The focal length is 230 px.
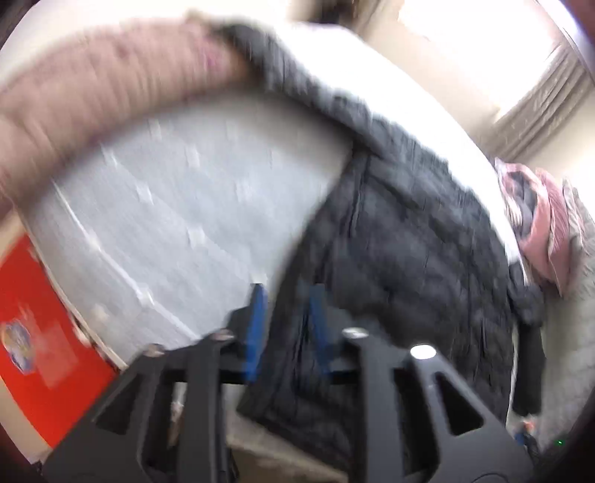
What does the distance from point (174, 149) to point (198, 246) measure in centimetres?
10.9

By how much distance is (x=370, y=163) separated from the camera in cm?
28.4

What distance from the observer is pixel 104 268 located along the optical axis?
0.129 metres

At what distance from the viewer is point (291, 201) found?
222 millimetres

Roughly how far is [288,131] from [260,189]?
109 millimetres

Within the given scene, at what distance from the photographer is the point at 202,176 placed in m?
0.195

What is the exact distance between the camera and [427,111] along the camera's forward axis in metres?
0.707

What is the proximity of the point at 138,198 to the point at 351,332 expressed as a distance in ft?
0.607

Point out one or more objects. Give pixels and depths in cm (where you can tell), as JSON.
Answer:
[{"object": "pink floral bolster", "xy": [93, 85]}, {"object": "black quilted puffer jacket", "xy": [416, 237]}, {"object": "grey-white quilted cover", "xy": [193, 208], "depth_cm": 18.0}]

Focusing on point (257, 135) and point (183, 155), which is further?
point (257, 135)

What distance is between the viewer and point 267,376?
5.53 inches

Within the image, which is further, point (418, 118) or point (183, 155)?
point (418, 118)

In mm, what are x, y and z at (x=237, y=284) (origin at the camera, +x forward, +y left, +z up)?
(167, 39, -35)

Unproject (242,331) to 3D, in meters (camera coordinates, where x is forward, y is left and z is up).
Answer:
(0.078, 0.017, -0.035)

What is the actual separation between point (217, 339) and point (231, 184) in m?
0.159

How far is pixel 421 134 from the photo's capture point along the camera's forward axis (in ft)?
1.659

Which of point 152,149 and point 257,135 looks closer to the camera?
point 152,149

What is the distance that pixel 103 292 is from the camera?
12.2 centimetres
